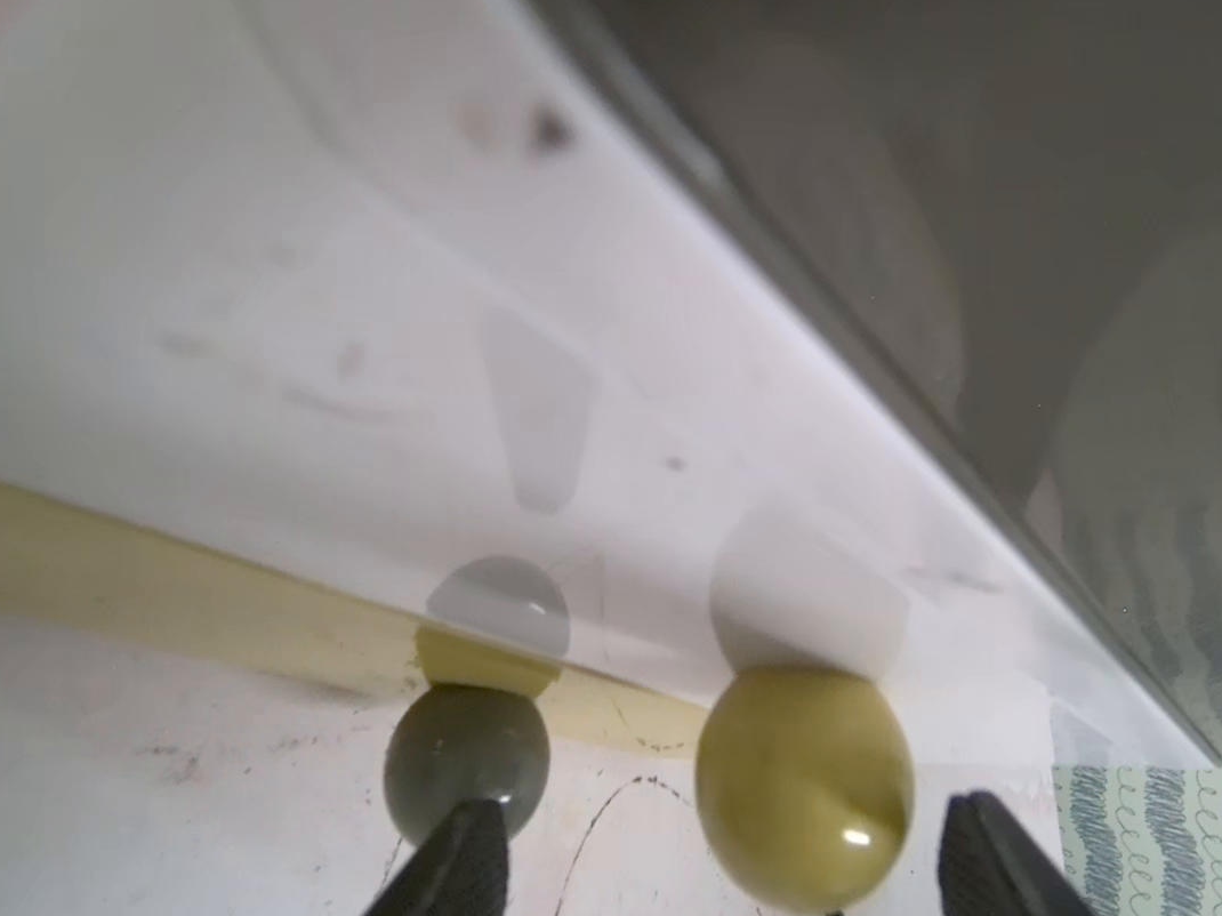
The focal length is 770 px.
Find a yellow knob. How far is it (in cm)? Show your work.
Location: (803, 768)
Opposite edges: (697, 790), (913, 790)
Size in pixels = 913 - 697 = 216 px
Actual size ≈ 2.8 cm
Depth = focal length * actual size / size in pixels = 770 * 2.8 / 216 = 10.0 cm
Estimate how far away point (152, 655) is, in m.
0.132
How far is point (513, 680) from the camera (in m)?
0.138
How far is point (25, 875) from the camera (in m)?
0.114
